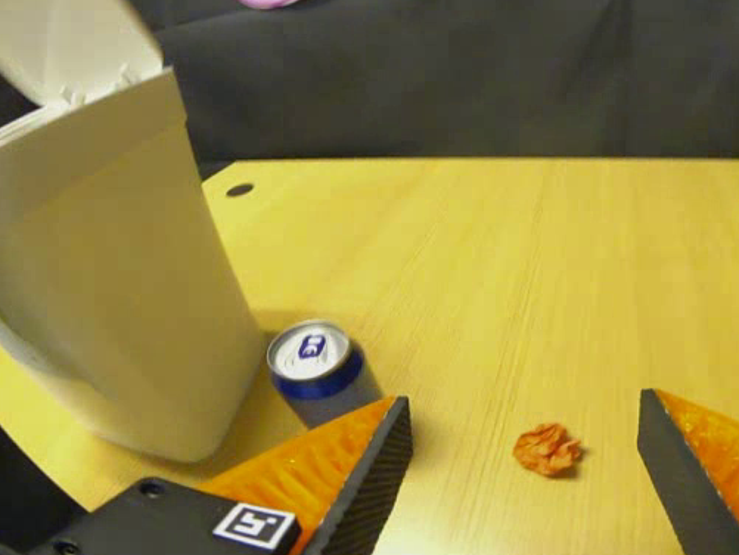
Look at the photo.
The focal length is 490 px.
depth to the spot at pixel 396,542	23 centimeters
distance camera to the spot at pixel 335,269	48 centimeters
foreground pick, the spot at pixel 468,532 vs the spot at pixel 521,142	the spot at pixel 468,532
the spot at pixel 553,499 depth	23 centimeters
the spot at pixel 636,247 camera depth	43 centimeters
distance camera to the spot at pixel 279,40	82 centimeters
